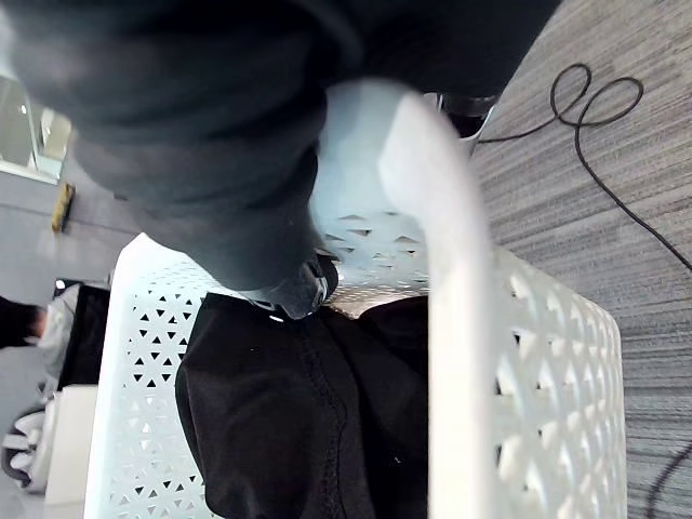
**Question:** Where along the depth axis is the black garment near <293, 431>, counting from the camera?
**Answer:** 117 mm

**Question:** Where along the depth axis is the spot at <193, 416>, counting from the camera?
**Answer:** 133 mm

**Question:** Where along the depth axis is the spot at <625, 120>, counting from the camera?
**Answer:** 612 mm

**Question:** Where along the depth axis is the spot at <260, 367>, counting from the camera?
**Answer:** 130 mm

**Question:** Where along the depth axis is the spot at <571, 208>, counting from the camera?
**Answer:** 663 mm

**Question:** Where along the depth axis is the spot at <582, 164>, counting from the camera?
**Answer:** 660 mm

